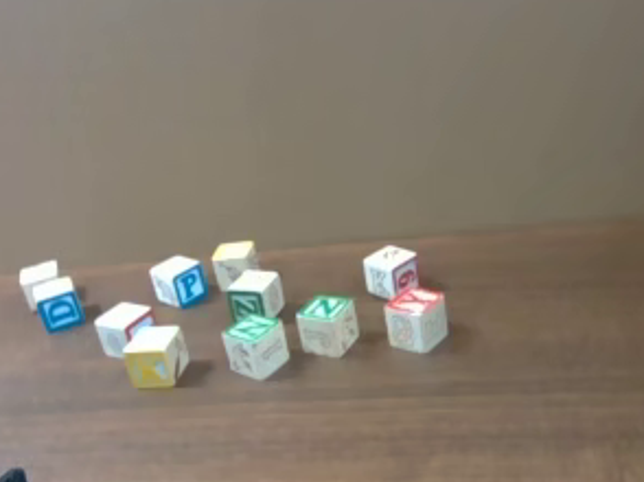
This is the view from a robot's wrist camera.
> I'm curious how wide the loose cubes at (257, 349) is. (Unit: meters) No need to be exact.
0.04 meters
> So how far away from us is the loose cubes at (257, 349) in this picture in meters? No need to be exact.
0.46 meters
